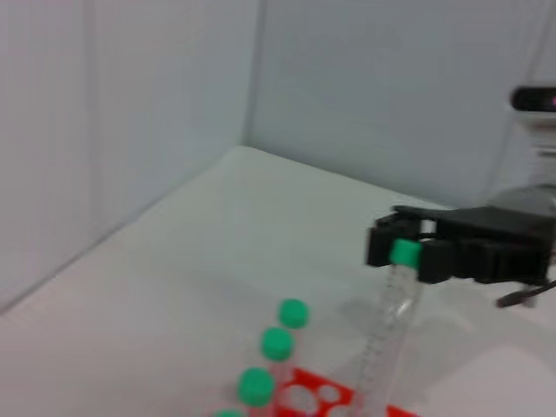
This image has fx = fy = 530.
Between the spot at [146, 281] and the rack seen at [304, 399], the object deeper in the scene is the spot at [146, 281].
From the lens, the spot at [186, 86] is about 25 in away.
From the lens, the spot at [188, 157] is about 28 in away.
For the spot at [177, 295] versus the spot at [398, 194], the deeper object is the spot at [398, 194].
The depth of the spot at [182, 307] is 20 in.
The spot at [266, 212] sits 28 in from the camera.
